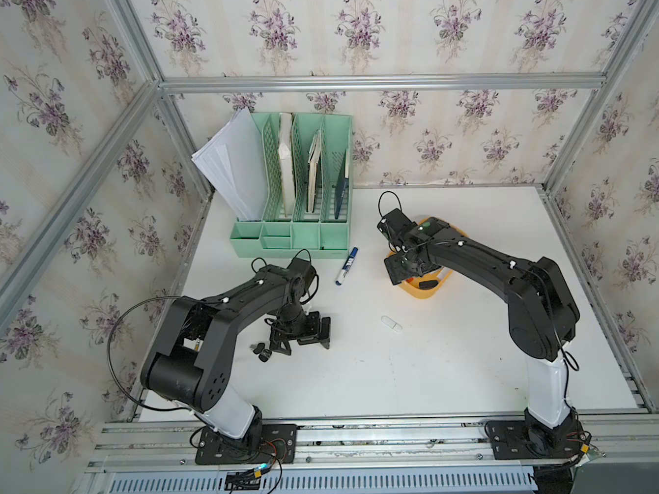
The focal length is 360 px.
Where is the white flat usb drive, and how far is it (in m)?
(431, 324), 0.923 m
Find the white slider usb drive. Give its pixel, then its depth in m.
(363, 362), 0.859 m
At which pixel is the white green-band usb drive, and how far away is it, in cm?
(395, 313), 93.0 cm
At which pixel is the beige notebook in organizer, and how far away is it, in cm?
(315, 149), 103.0 cm
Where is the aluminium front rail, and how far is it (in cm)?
(647, 438), 76.9 cm
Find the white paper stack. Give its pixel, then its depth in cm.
(234, 160), 97.1 cm
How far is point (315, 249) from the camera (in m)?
1.03
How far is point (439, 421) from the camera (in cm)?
77.6
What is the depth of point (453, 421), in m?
0.78
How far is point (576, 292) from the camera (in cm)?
99.9
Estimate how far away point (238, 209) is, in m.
1.02
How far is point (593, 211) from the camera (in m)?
1.07
